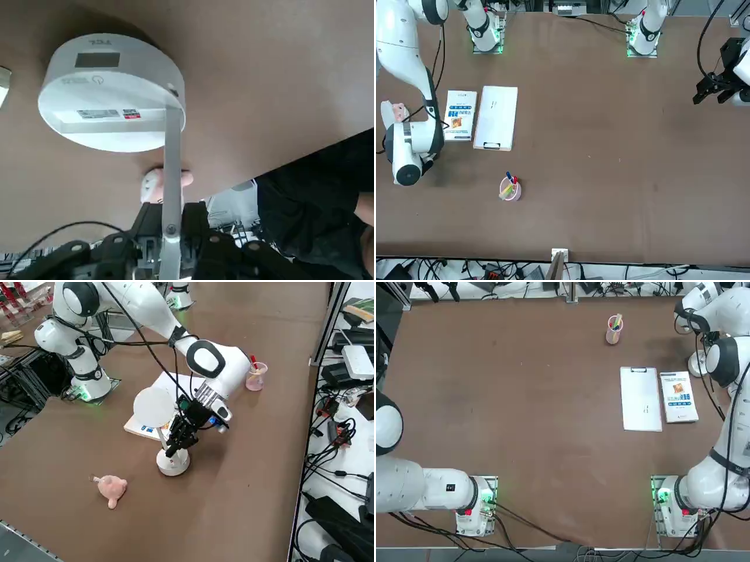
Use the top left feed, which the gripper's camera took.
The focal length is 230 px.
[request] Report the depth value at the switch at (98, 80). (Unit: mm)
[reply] 145 millimeters
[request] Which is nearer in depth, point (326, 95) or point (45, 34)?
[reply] point (45, 34)
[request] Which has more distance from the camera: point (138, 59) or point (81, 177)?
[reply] point (81, 177)
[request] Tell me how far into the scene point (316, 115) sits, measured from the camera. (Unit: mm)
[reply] 341 millimeters
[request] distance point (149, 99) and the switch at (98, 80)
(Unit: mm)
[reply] 36 millimeters
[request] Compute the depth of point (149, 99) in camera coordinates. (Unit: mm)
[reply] 164 millimeters
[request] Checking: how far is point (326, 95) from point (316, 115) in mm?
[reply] 51 millimeters
